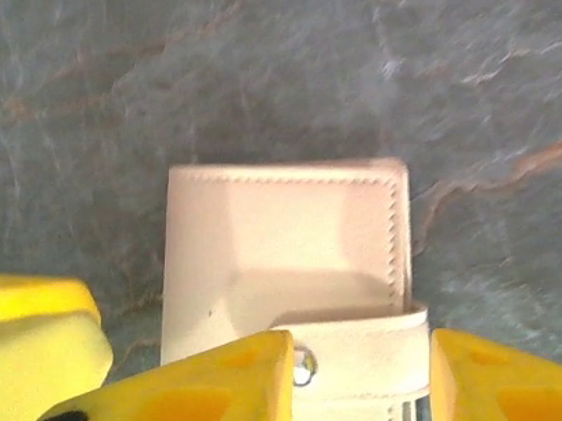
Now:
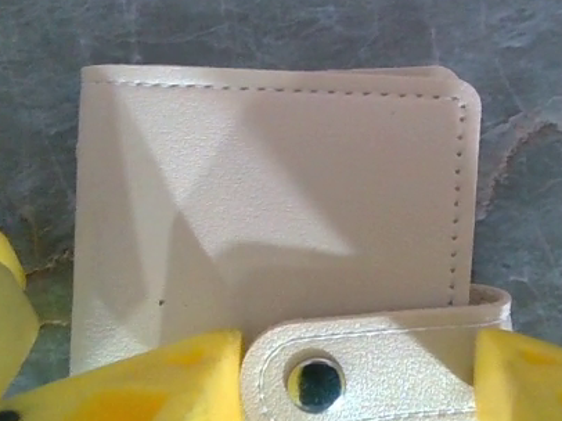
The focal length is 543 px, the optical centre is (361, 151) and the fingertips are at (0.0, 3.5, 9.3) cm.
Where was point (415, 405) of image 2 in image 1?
[368, 386]
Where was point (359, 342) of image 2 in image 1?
[331, 340]
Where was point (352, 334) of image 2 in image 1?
[326, 335]
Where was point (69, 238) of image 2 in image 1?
[155, 283]
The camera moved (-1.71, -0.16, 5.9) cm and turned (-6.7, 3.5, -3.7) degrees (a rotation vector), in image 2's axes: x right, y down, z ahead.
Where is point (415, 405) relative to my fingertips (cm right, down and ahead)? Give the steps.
Match in image 1: (368, 386)
Lens distortion: small
Corrected for the turn = (368, 386) rotated by (6.7, -3.5, 3.7) degrees = (323, 313)
Disparity in x = 323 − 415 = -92 px
Pixels from centre = 323 − 361 = -38 px
Depth = (focal length × move right − pixels from centre × move ahead) ÷ disparity = (543 × (-1.71) − (-38) × 5.9) ÷ (-92) = (-928.53 − (-224.2)) ÷ (-92) = -704.33 ÷ (-92) = 7.7 cm
Right of the camera = (x − centre x) × depth ÷ focal length = (415 − 361) × 7.7 ÷ 543 = 0.8 cm
Down from the camera = (y − centre y) × depth ÷ focal length = (405 − 151) × 7.7 ÷ 543 = 3.6 cm
From the fingertips = (right, down, depth) − fingertips = (0.8, 3.6, 7.7) − (0.0, 3.5, 9.3) = (0.8, 0.1, -1.6) cm
Between the fingers? yes
